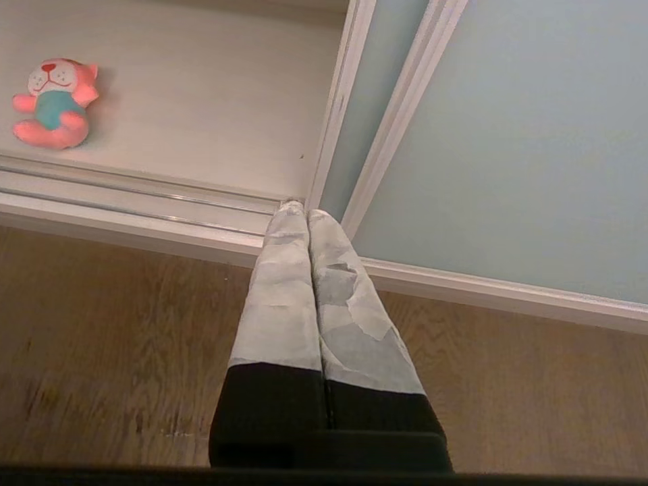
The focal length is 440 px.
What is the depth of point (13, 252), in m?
0.727
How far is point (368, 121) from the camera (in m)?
0.457
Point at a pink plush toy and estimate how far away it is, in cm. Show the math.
Location: (61, 90)
Edges: (15, 95), (85, 109)
Apparent size = √((85 - 15)² + (109 - 95)²) = 71 px
Actual size ≈ 11.7 cm
Depth = focal length × actual size / apparent size = 440 × 11.7 / 71 = 72.5 cm
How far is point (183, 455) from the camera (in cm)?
60.4
